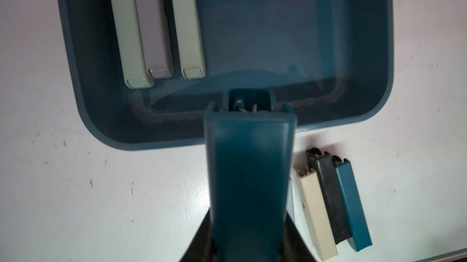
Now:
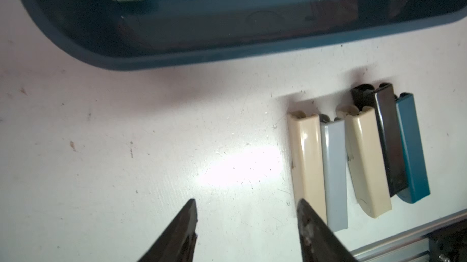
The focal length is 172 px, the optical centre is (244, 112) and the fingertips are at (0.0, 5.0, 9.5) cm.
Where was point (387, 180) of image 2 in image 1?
[331, 230]
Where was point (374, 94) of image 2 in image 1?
[316, 161]
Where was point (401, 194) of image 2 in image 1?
[348, 242]
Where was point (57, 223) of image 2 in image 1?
[72, 241]
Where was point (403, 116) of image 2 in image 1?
[343, 178]
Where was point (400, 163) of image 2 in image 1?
[343, 215]
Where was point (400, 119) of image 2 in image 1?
[340, 180]
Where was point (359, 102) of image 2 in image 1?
[309, 164]
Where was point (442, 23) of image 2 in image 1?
[357, 121]
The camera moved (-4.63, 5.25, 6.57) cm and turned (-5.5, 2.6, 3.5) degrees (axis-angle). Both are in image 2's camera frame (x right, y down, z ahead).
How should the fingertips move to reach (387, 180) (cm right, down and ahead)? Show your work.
Same point in image 1: (331, 230)
Lens distortion: small
Corrected for the turn = (331, 230) rotated by (5.5, -2.6, -3.5) degrees = (323, 200)
Shift in x = 323 - 387 = -64 px
Pixels from centre = 323 - 244 = 79 px
Depth = (focal length * move right - pixels from centre * move ahead) / shift = (172 * (-4.63) - 79 * 6.57) / (-64) = (-796.36 - 519.03) / (-64) = -1315.39 / (-64) = 20.6 cm
Right of the camera: about 17.2 cm
Down from the camera: about 7.8 cm
From the fingertips = (right, down, depth) - fingertips = (17.2, 7.8, 20.6) - (0.0, 5.0, 9.5) = (17.2, 2.8, 11.1) cm
Between the fingers? no
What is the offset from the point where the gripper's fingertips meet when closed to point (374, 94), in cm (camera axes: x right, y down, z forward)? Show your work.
Same point in image 1: (316, 161)
Lens distortion: small
Corrected for the turn = (316, 161) rotated by (5.5, -2.6, -3.5) degrees = (308, 139)
Shift in x = 308 - 374 = -66 px
Pixels from centre = 308 - 244 = 64 px
Depth = (focal length * move right - pixels from centre * move ahead) / shift = (172 * (-4.63) - 64 * 6.57) / (-66) = (-796.36 - 420.48) / (-66) = -1216.84 / (-66) = 18.4 cm
Right of the camera: about 14.0 cm
Down from the camera: about -1.8 cm
From the fingertips = (right, down, depth) - fingertips = (14.0, -1.8, 18.4) - (0.0, 5.0, 9.5) = (14.0, -6.8, 8.9) cm
Between the fingers? no
